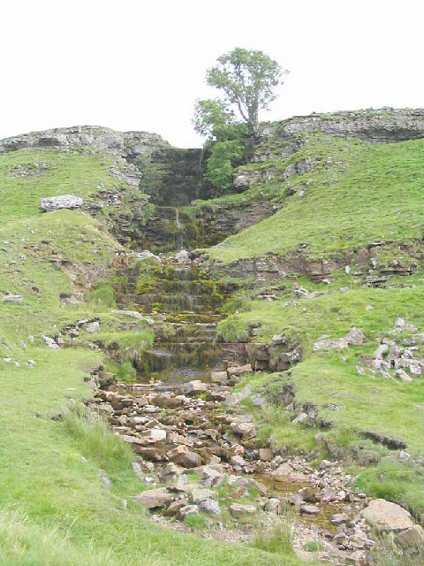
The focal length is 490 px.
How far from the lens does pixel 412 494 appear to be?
24.1 feet

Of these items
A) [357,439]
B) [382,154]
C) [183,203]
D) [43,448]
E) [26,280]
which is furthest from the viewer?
[183,203]

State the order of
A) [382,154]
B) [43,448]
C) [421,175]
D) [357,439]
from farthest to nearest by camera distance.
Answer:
[382,154] > [421,175] > [357,439] > [43,448]

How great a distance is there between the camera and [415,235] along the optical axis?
2230 centimetres

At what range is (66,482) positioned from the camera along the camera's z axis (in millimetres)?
6766

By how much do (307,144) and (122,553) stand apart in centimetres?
3743

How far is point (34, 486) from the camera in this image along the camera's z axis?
253 inches

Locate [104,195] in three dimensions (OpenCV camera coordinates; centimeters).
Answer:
(-746, -611, 3438)

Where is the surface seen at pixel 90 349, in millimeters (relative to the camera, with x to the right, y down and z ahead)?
(-4111, 2257, 16734)

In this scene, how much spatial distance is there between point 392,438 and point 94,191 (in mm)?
29161

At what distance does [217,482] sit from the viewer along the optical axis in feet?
27.3

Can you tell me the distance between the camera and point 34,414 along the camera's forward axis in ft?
31.0

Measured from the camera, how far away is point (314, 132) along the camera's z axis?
4097 cm

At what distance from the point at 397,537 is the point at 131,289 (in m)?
19.0

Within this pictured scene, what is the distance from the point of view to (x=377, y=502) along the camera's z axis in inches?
289

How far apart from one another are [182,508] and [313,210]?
83.3 feet

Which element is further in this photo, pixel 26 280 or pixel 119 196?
pixel 119 196

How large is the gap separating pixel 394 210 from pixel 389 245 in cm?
465

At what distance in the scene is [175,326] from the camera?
1917 cm

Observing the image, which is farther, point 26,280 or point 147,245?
point 147,245

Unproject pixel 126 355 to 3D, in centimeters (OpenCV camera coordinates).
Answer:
(-293, 248, 1700)

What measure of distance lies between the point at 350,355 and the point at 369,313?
2.49 m

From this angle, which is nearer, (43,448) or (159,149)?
(43,448)
